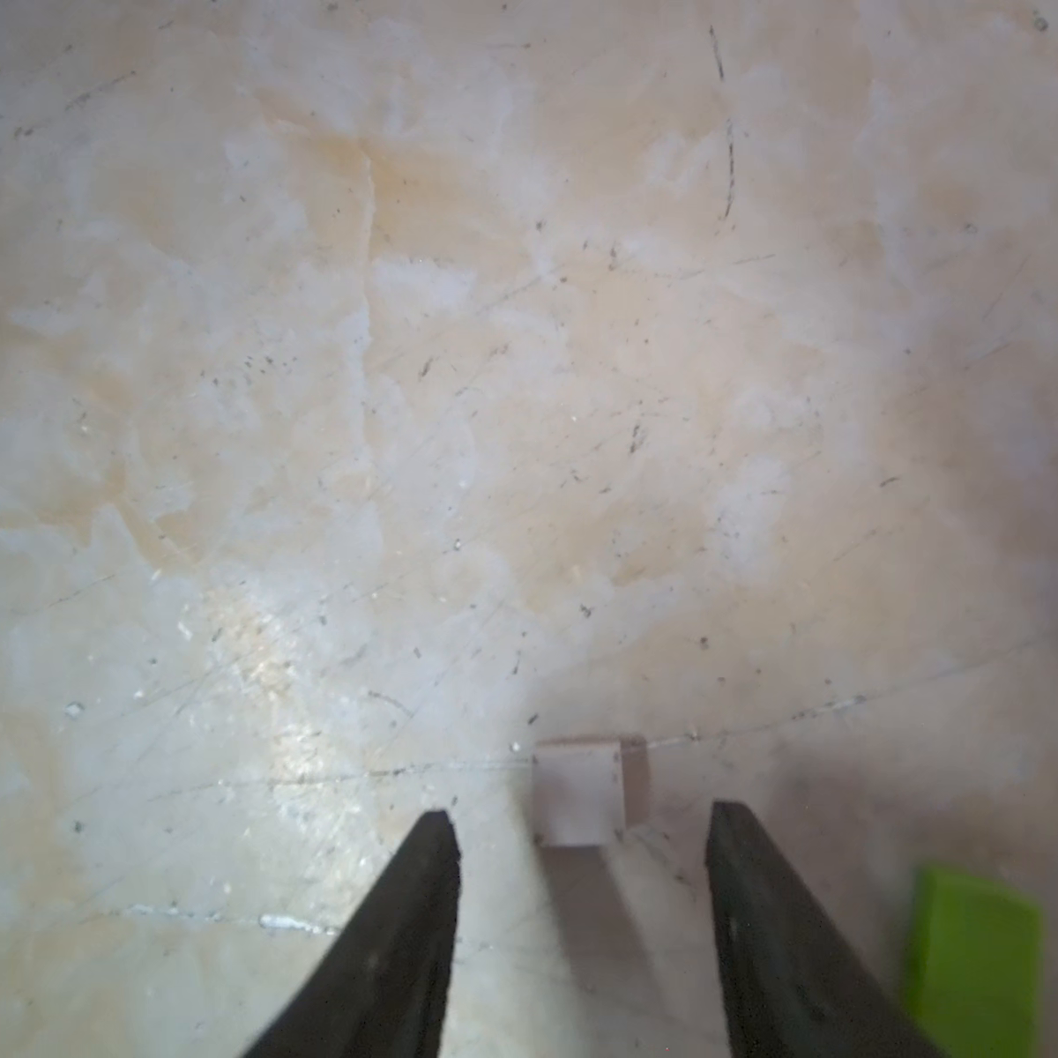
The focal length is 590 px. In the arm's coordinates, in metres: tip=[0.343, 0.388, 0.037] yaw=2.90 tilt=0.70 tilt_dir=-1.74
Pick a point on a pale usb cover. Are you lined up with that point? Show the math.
Pale usb cover: at (576, 779)
Going straight down, the gripper lands at: (585, 827)
Gap right in the picture ≈ -0.002 m
Gap up in the picture ≈ 0.008 m
Picture right, in the arm's axes = (cos(yaw), sin(yaw)) = (cos(2.90), sin(2.90)) = (-0.971, 0.239)
Picture up, in the arm's axes = (-sin(yaw), cos(yaw)) = (-0.239, -0.971)
Move = gap right × picture right + gap up × picture up = -0.002 × (-0.971, 0.239) + 0.008 × (-0.239, -0.971) = (0.000, -0.008) m
Goal = tip + move = (0.343, 0.388) + (0.000, -0.008) = (0.343, 0.380) m
Length of the move = √(0.000² + (-0.008)²) = 0.008 m
Lined up (within 0.02 m)? 0.008 < 0.02, so yes
